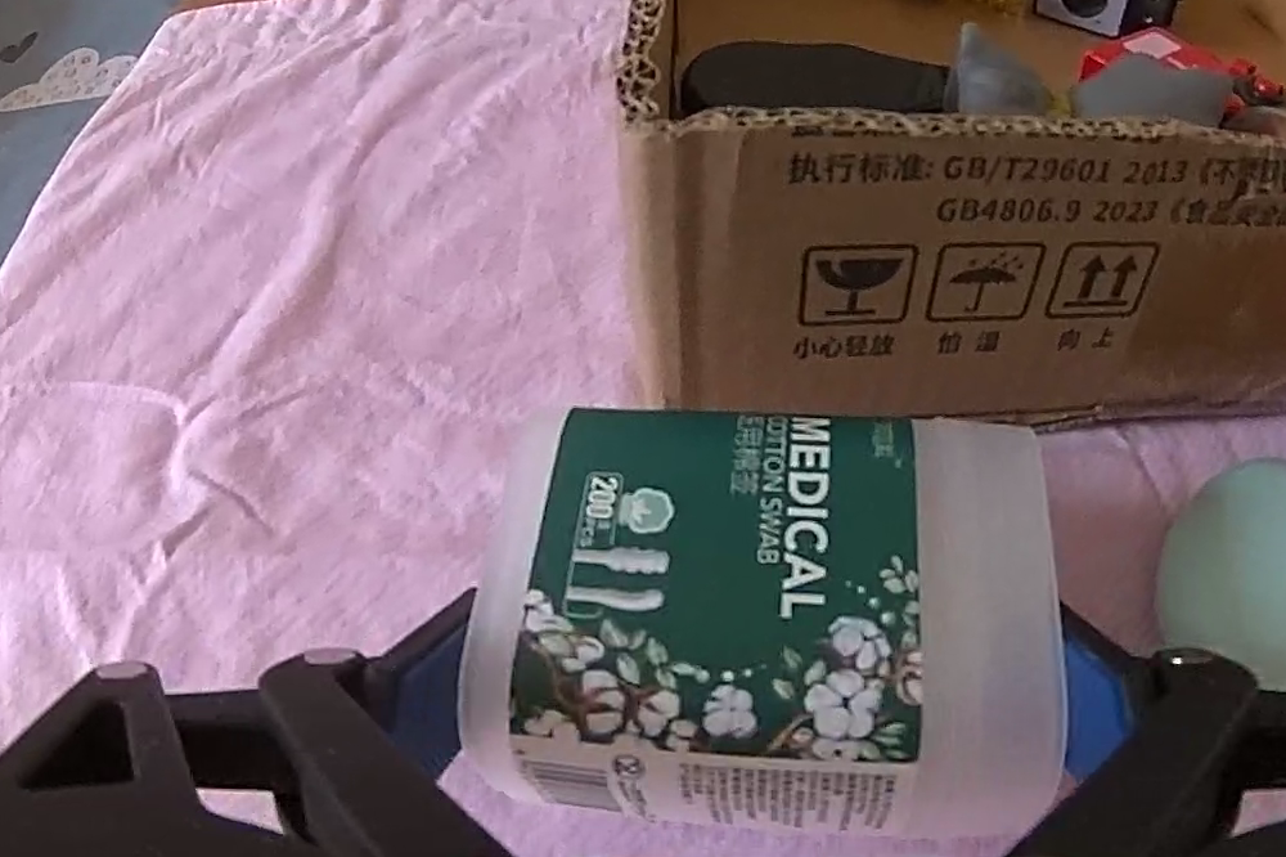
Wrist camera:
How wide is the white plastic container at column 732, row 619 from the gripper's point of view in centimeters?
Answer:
7.8
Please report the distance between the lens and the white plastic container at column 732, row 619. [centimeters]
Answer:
12.1
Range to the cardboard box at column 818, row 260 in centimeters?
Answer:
16.2
